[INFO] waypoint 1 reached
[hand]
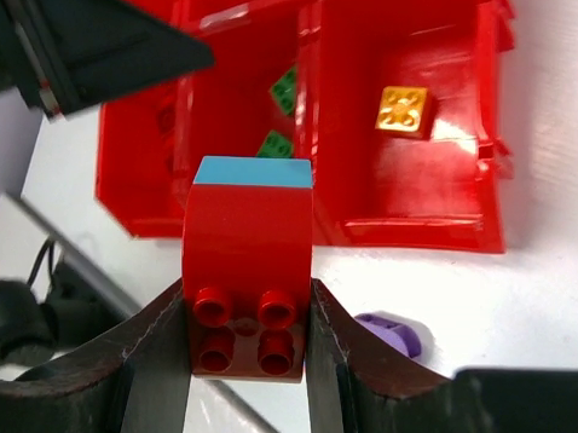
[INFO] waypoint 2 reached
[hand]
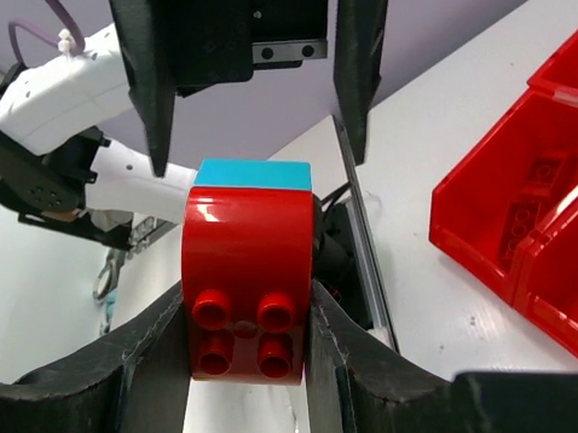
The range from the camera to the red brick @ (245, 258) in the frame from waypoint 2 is 0.12 m.
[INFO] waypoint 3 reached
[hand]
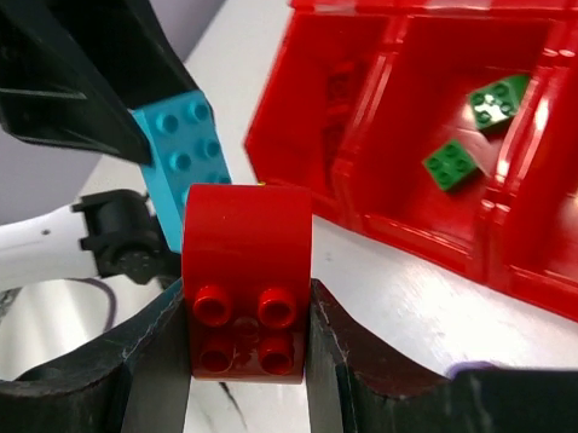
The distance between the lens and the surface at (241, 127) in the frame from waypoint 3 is 0.59 m.
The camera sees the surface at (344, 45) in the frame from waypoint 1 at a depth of 0.35 m.
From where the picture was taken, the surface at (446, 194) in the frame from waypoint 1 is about 0.35 m away.
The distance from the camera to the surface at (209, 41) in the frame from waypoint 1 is 0.40 m.
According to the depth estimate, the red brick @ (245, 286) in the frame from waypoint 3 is 0.12 m from the camera.
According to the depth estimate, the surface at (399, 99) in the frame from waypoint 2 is 0.72 m from the camera.
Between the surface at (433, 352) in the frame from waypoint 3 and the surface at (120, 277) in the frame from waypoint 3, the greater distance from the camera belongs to the surface at (120, 277) in the frame from waypoint 3.
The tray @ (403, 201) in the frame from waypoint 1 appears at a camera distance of 0.37 m.
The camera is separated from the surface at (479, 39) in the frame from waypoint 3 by 0.35 m.
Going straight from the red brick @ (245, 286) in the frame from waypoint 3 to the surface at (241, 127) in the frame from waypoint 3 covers 0.49 m.
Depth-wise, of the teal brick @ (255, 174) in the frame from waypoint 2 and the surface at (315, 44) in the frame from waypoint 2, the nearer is the teal brick @ (255, 174) in the frame from waypoint 2.
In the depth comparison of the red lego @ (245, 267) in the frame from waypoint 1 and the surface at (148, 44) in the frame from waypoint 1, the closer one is the red lego @ (245, 267) in the frame from waypoint 1.
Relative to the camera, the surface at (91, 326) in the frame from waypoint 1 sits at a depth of 0.53 m.
